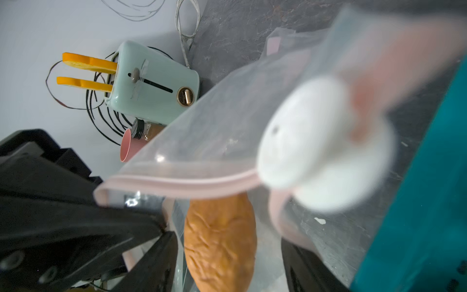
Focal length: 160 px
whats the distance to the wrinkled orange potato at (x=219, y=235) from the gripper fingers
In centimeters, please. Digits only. 1.7
